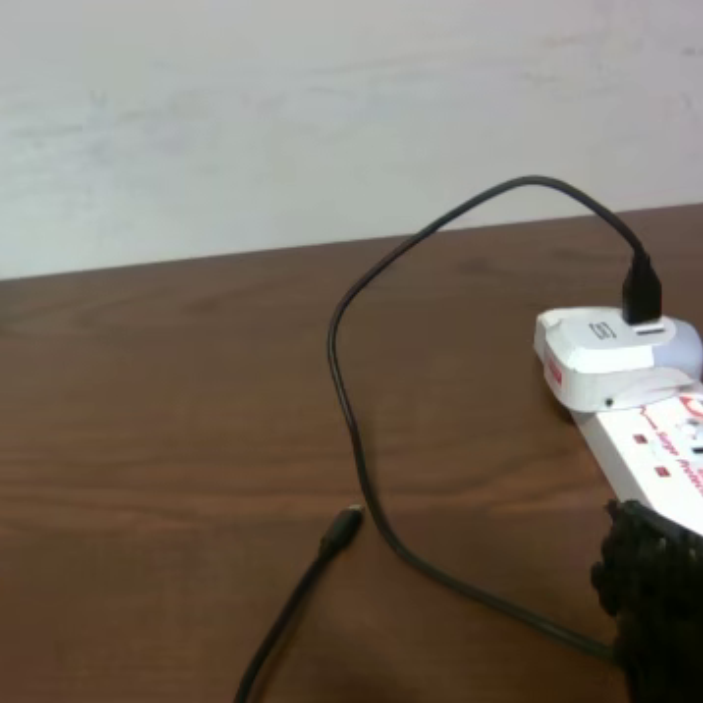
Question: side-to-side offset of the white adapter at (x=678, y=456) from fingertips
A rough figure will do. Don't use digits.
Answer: Right: seven inches.

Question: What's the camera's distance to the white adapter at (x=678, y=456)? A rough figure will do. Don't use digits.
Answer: Eleven inches.

